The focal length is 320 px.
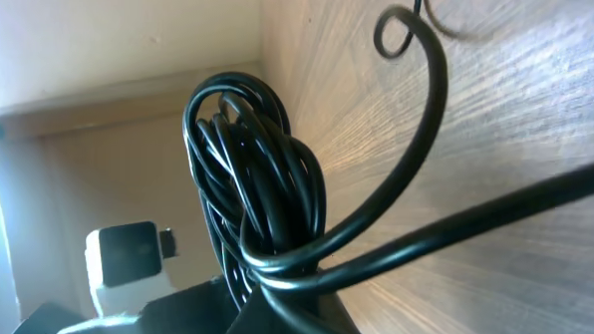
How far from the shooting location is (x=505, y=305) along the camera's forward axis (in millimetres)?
166

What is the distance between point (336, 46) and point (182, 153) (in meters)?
0.659

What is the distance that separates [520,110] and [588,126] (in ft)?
0.086

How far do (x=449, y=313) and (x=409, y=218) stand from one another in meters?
0.069

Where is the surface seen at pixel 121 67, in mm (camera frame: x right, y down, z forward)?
(-430, -243, 780)

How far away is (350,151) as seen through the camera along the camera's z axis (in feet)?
1.118

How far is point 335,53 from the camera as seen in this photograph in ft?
1.050

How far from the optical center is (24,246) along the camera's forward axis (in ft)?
2.736

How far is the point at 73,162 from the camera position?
851 mm

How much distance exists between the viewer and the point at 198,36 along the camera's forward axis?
0.733m

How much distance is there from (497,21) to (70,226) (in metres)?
1.003

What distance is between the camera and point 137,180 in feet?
2.803

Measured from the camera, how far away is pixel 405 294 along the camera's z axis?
286mm

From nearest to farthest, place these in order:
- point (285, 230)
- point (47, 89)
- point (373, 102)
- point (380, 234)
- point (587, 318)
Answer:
point (285, 230)
point (587, 318)
point (373, 102)
point (380, 234)
point (47, 89)

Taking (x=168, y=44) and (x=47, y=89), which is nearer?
(x=168, y=44)

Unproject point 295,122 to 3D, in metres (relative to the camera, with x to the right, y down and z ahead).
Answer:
(-0.003, -0.083, 0.597)

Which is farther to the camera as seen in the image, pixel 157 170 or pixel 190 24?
pixel 157 170

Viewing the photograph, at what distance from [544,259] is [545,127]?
0.188 feet

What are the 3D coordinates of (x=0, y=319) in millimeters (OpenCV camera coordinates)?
(-772, 397, 840)

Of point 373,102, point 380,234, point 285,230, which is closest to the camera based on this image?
point 285,230

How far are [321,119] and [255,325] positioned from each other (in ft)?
1.227

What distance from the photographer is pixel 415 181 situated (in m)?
0.227

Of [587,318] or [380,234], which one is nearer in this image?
[587,318]
